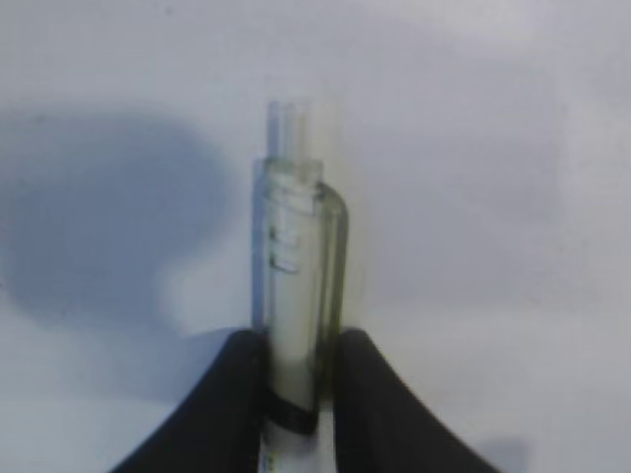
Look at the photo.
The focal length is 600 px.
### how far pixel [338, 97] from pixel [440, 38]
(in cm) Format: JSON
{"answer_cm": 2.0}

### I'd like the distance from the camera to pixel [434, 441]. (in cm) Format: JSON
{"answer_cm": 8.1}

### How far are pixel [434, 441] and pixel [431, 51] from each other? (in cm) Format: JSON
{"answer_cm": 6.3}

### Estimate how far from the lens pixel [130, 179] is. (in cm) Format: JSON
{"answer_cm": 10.7}

